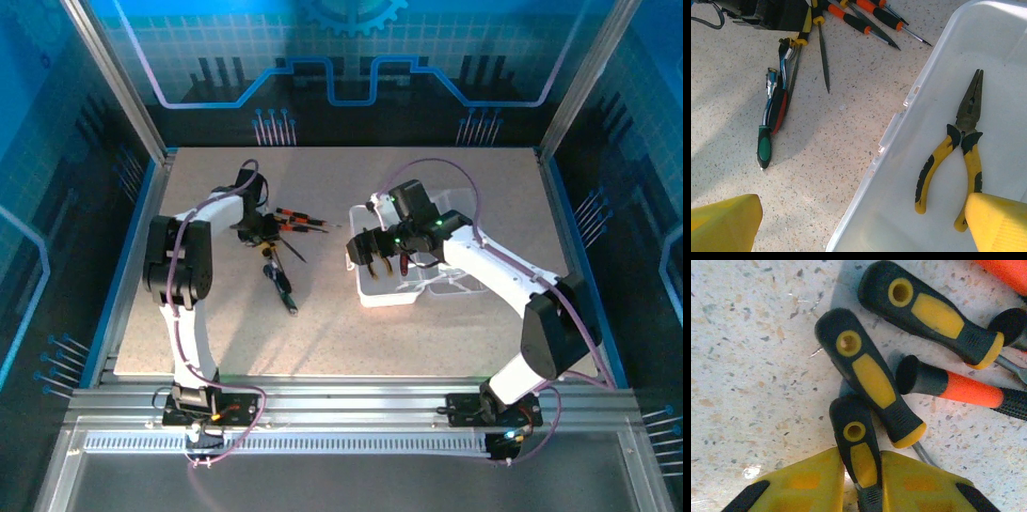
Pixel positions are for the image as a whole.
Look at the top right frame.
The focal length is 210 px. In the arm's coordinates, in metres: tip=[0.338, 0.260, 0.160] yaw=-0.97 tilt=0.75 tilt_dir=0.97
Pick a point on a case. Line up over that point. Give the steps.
Case: at (1006, 78)
Where the gripper would land: (904, 187)
Gap right in the image: about 0.111 m
Gap up in the image: about 0.108 m
Image right, in the arm's axes = (cos(yaw), sin(yaw)) = (cos(-0.97), sin(-0.97)) = (0.565, -0.825)
Image up, in the arm's axes = (-sin(yaw), cos(yaw)) = (0.825, 0.565)
Move = gap right * image right + gap up * image up = 0.111 * (0.565, -0.825) + 0.108 * (0.825, 0.565) = (0.152, -0.031) m
Goal = tip + move = (0.338, 0.260) + (0.152, -0.031) = (0.490, 0.229) m
Distance to move = sqrt(0.152^2 + (-0.031)^2) = 0.155 m
Lined up already (within 0.02 m)? 0.155 >= 0.02, so no
